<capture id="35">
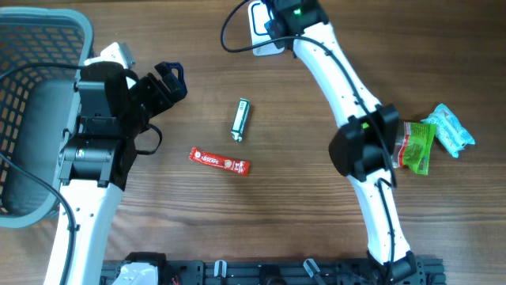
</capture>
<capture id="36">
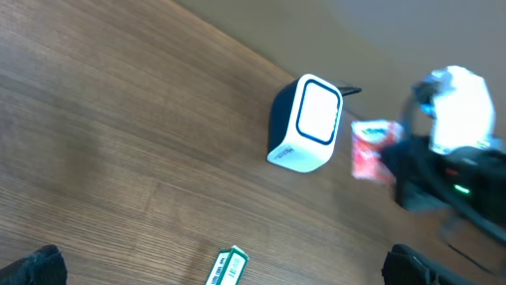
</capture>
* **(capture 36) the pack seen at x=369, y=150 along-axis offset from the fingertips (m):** 0.288
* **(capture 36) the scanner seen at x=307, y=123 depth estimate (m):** 0.451
